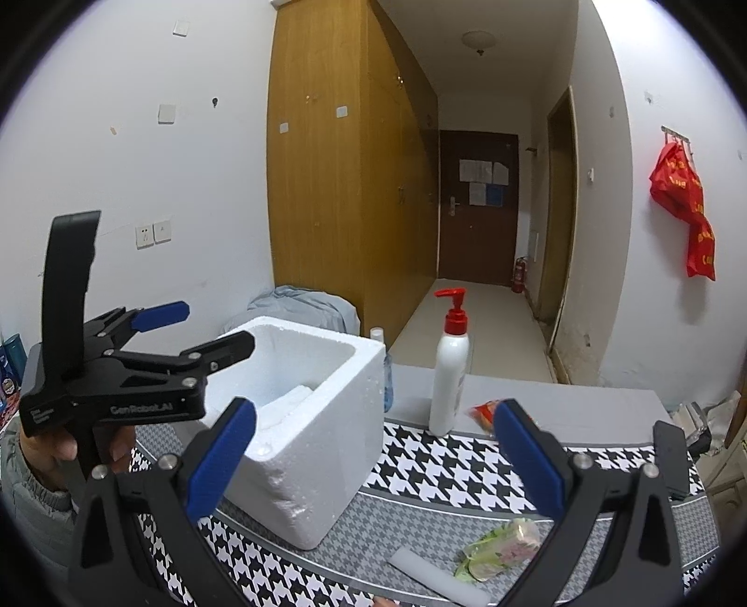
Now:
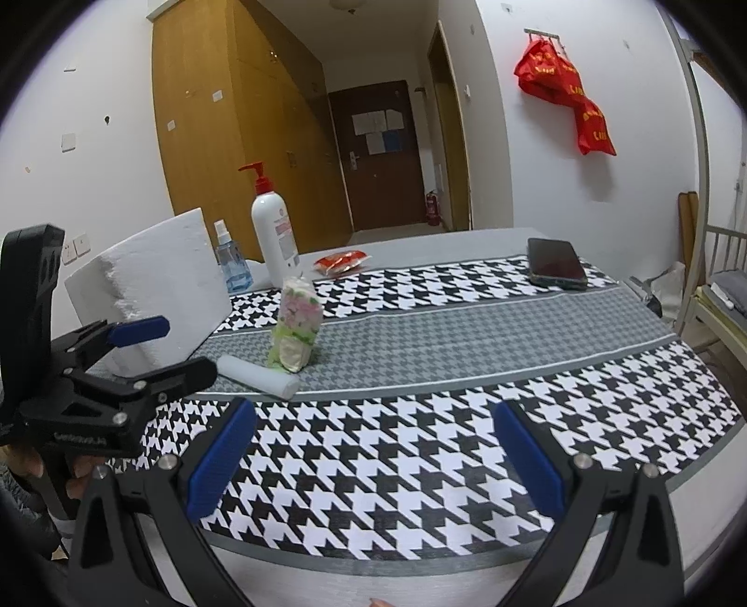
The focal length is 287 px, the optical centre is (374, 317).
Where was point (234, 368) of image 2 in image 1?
[416, 568]
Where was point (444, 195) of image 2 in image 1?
[535, 266]
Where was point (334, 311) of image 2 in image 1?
[508, 501]
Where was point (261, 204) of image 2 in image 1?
[453, 348]
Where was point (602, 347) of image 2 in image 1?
out of view
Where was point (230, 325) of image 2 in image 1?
[384, 481]
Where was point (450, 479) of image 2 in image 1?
out of view
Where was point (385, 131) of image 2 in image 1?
[489, 183]
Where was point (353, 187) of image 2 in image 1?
[446, 233]
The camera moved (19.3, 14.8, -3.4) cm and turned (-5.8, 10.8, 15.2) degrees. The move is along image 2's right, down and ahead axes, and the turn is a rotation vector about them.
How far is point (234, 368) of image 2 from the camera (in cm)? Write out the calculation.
Same point in image 1: (416, 568)
Lens distortion: too large to triangulate
Depth: about 24.3 cm
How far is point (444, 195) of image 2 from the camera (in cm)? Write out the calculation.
Same point in image 1: (535, 266)
Lens distortion: too large to triangulate
Depth: about 293.3 cm
